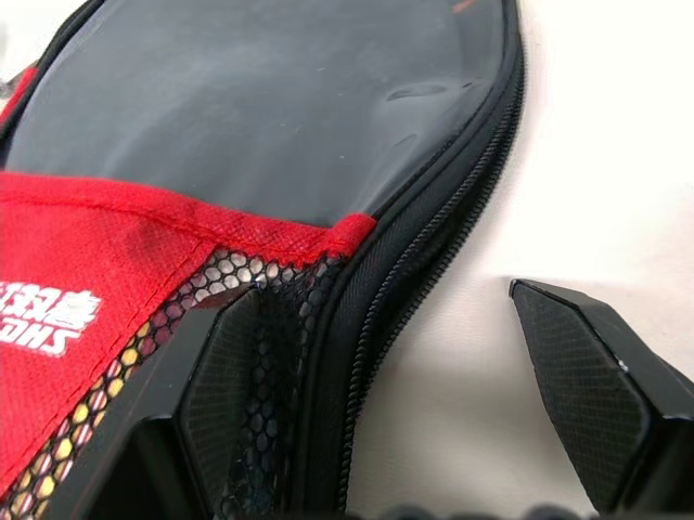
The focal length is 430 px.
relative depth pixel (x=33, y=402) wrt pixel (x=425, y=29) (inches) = -1.5
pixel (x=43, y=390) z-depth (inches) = 3.8
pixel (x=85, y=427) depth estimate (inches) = 3.5
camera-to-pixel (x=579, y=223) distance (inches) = 4.4
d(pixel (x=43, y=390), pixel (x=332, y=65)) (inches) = 4.7
